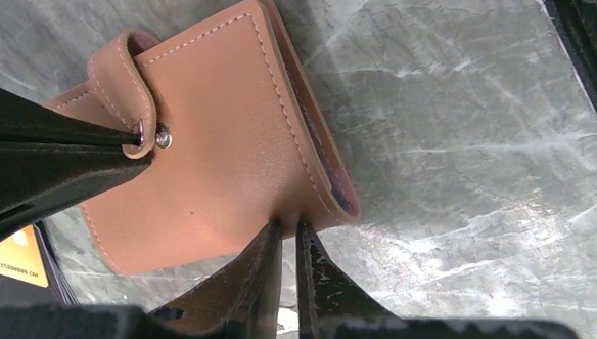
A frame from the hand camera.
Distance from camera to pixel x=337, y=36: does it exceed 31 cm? no
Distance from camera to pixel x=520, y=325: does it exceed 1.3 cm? yes
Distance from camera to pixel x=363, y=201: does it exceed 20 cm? no
